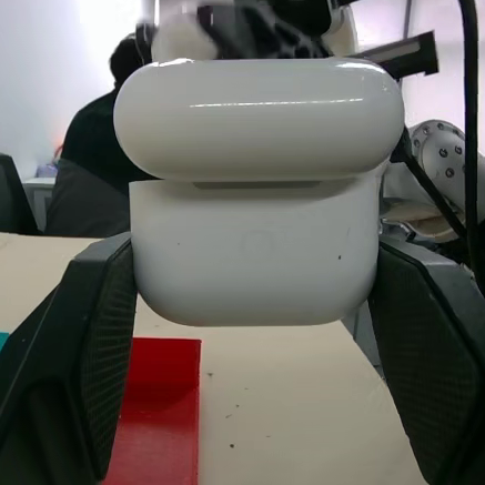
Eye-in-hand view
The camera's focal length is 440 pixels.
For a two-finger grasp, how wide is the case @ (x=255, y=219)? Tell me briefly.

Close to 0.050 metres.

